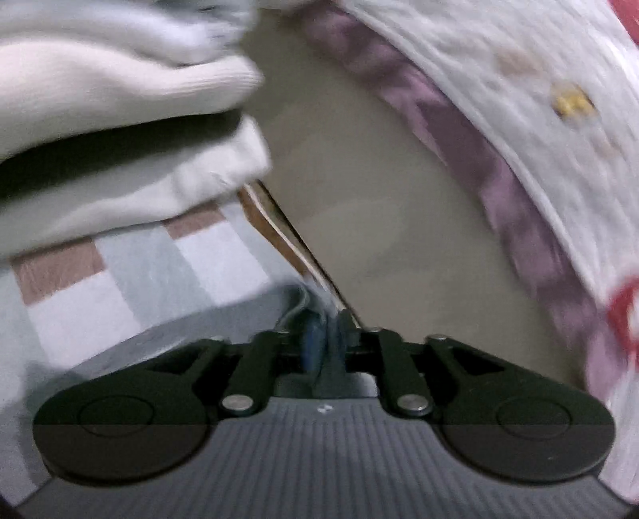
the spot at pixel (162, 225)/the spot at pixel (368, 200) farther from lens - the spot at pixel (368, 200)
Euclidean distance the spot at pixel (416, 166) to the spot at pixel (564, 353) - 25.5 centimetres
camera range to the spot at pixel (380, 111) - 25.5 centimetres
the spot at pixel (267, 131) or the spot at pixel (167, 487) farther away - the spot at pixel (267, 131)
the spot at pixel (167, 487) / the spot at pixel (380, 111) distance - 29.4 centimetres
